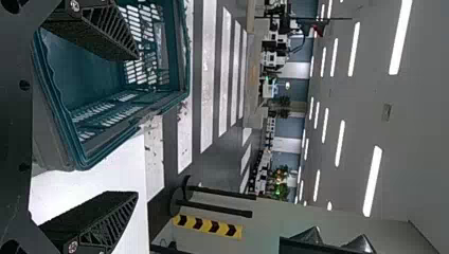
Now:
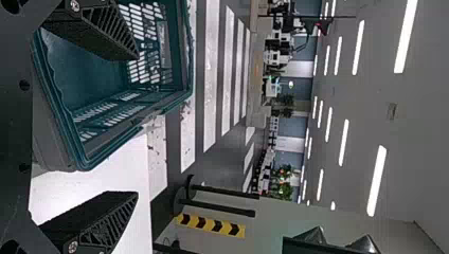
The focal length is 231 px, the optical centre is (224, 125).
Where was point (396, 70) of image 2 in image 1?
[391, 71]
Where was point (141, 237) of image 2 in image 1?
[138, 237]
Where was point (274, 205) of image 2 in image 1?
[271, 206]
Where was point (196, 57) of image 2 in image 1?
[193, 58]
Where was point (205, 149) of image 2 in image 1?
[202, 150]
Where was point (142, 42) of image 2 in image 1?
[139, 43]
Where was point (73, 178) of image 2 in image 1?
[72, 177]
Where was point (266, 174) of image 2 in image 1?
[263, 174]
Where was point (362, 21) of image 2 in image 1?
[358, 23]
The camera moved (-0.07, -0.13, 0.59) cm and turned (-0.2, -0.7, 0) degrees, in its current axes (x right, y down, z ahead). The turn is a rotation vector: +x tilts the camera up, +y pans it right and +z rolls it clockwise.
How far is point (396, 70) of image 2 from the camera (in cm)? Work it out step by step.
Match in image 1: (391, 71)
Lens distortion: small
Corrected for the turn = (391, 71) rotated by (0.2, 0.7, 0) degrees = (395, 70)
Parallax in x = 395 - 396 = -1 px, too small to triangulate
Depth ≈ 344.4 cm
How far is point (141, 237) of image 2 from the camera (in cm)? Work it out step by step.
Match in image 1: (138, 237)
Lens distortion: small
Corrected for the turn = (138, 237) rotated by (0.2, 0.7, 0) degrees = (141, 236)
Parallax in y = 236 - 237 = -1 px, too small to triangulate
Depth ≈ 62.6 cm
